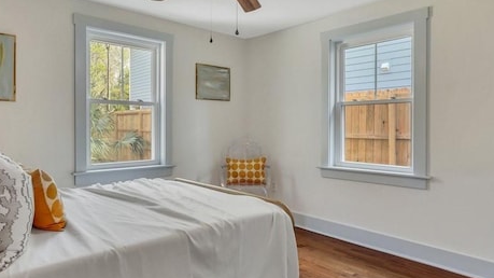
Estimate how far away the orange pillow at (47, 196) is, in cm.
158.4
